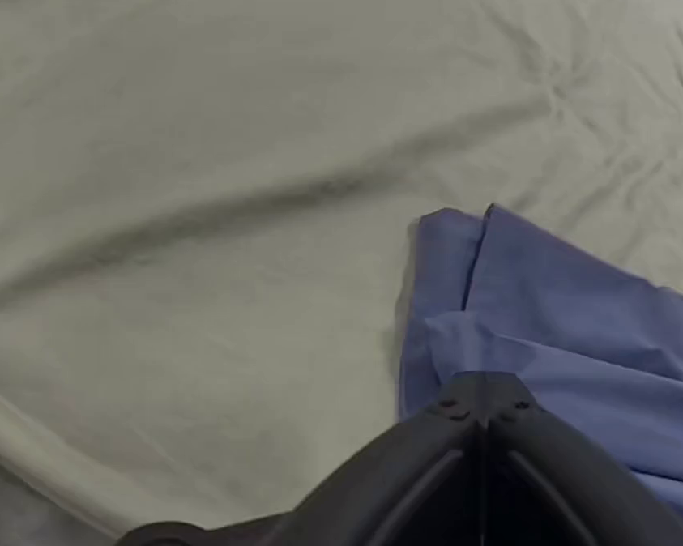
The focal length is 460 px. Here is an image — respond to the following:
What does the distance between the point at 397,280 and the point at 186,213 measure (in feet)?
0.314

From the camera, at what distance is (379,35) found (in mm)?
280

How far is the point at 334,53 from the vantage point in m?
0.260

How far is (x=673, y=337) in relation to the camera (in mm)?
215

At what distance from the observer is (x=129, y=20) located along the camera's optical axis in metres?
0.233

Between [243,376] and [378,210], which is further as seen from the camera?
[378,210]

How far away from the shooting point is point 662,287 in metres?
0.228

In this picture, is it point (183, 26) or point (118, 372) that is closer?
point (118, 372)

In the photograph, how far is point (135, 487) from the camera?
0.481 feet

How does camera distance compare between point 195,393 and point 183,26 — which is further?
point 183,26

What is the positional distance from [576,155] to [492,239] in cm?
12.0

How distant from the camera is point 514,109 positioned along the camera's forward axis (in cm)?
27.9

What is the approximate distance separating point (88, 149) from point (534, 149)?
0.254 m

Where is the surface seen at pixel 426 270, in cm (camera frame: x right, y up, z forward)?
(3.8, 0.1, 20.8)

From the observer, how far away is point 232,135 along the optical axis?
0.216 metres

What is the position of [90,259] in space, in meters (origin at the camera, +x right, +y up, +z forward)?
(-0.103, 0.001, 0.176)

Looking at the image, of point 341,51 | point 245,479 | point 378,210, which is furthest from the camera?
point 341,51

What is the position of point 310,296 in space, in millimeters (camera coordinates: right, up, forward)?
(-13, -10, 192)

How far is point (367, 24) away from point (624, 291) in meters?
0.238

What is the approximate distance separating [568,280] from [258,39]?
22.3 cm

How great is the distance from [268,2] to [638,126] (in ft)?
1.032

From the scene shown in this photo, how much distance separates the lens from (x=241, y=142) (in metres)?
0.215

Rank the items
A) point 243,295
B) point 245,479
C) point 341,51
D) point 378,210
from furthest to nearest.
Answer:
1. point 341,51
2. point 378,210
3. point 243,295
4. point 245,479
